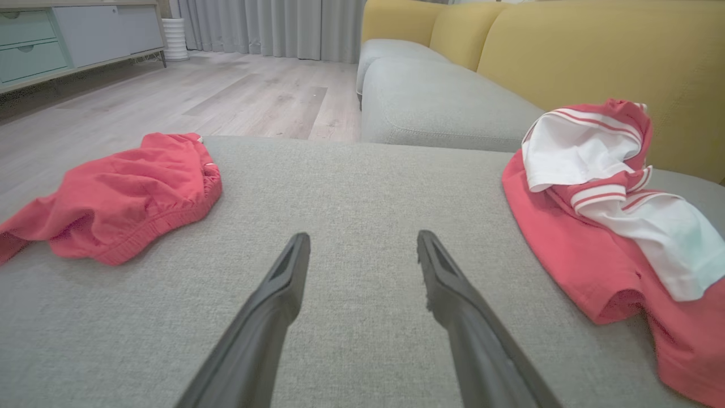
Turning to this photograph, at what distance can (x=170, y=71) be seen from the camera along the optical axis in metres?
2.361

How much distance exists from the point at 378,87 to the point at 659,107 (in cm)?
75.8

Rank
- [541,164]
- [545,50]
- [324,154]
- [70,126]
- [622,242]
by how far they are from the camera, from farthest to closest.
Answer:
[70,126]
[545,50]
[324,154]
[541,164]
[622,242]

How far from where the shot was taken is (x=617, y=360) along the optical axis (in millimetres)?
186

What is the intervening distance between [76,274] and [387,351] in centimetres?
24.7

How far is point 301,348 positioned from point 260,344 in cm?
12.6

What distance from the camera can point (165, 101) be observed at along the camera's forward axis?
66.54 inches

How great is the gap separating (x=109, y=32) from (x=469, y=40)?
239.1cm

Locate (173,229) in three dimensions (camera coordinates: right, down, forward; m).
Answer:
(-0.172, 0.012, 0.249)

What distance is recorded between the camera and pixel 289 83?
231.0 centimetres

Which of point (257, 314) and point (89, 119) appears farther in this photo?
point (89, 119)

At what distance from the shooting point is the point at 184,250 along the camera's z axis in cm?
23.2

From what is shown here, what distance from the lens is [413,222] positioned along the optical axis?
0.277 m

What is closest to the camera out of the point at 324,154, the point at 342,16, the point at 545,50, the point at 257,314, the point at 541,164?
the point at 257,314

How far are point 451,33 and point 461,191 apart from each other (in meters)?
2.084

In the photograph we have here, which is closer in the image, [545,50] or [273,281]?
[273,281]

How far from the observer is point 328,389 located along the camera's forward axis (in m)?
0.164

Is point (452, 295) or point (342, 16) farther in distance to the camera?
point (342, 16)

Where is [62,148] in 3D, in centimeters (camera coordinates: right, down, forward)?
(-128.6, -29.0, 111.9)

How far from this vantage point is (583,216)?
0.813ft

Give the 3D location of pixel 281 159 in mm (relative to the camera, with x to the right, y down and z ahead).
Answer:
(-111, -78, 379)

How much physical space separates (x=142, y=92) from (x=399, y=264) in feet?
7.754

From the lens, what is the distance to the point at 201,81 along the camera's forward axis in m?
2.150
